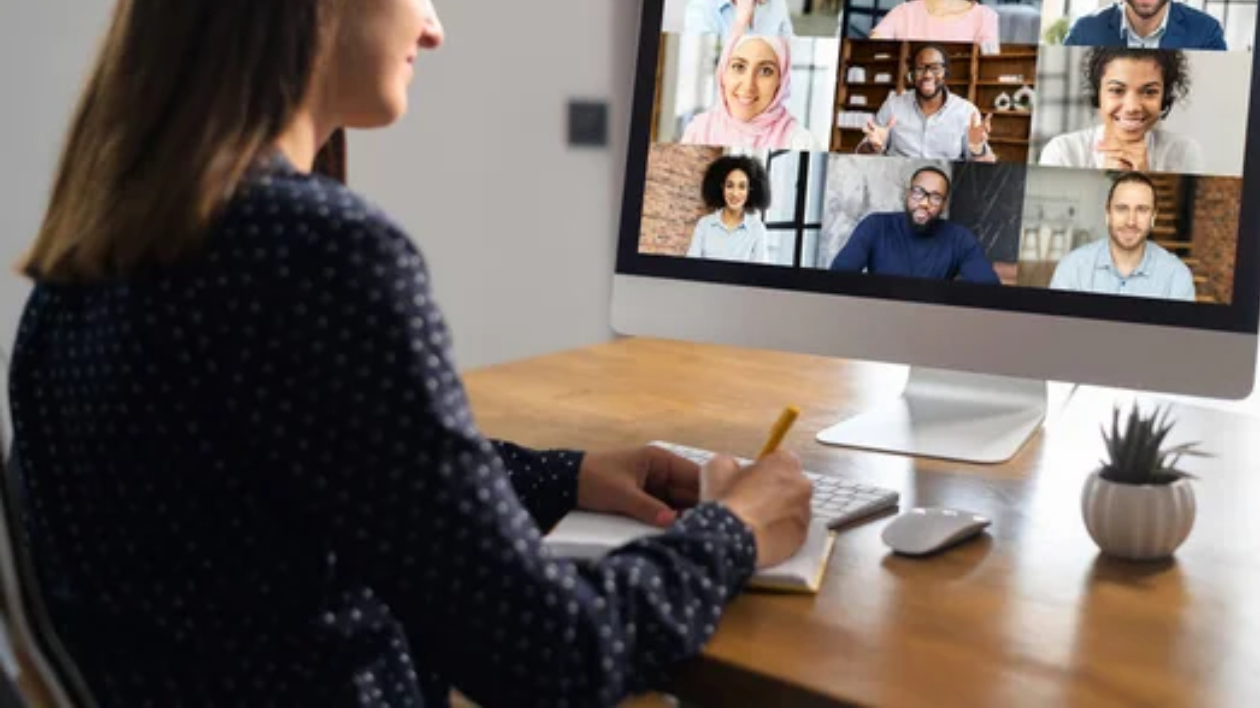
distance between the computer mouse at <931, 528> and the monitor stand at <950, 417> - 0.42 m
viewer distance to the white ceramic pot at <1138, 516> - 1.90 m
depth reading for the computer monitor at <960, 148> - 2.24 m
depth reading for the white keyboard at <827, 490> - 2.06 m
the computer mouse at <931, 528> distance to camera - 1.94 m
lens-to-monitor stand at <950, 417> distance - 2.35 m
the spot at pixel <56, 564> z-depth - 1.71 m
